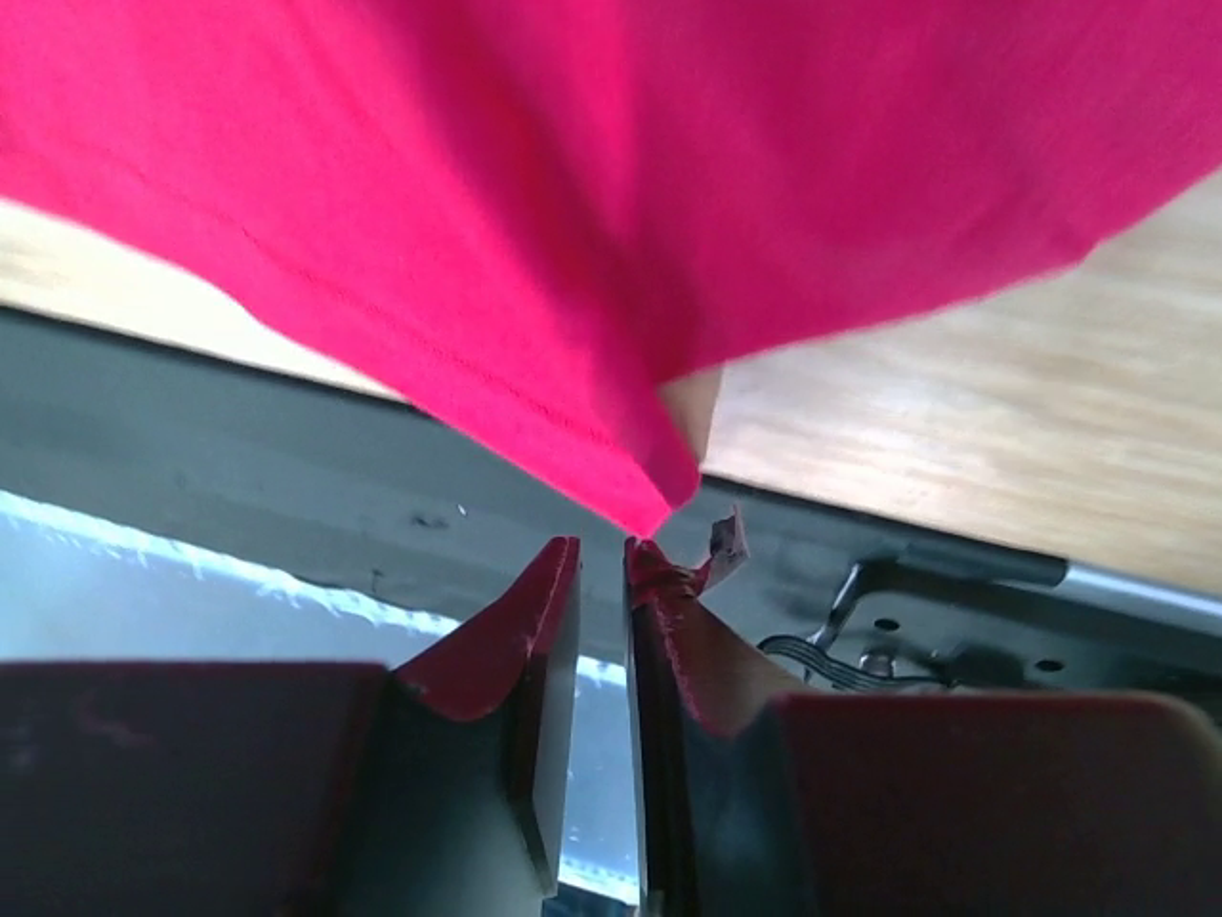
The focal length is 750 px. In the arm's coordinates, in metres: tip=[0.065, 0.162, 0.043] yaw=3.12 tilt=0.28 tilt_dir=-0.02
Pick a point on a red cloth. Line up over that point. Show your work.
Red cloth: at (541, 209)
Where the gripper would land: (638, 441)
Gap right in the image ≈ -0.019 m
Gap up in the image ≈ 0.055 m
Image right, in the arm's axes = (cos(yaw), sin(yaw)) = (cos(3.12), sin(3.12)) = (-1.000, 0.022)
Image up, in the arm's axes = (-sin(yaw), cos(yaw)) = (-0.022, -1.000)
Move = gap right · image right + gap up · image up = -0.019 · (-1.000, 0.022) + 0.055 · (-0.022, -1.000) = (0.018, -0.055) m
Target = tip + move = (0.065, 0.162) + (0.018, -0.055) = (0.083, 0.107) m
Length of the move = √(0.018² + (-0.055)²) = 0.058 m
Lined up to begin with (within 0.02 m)? 0.058 ≥ 0.02, so no
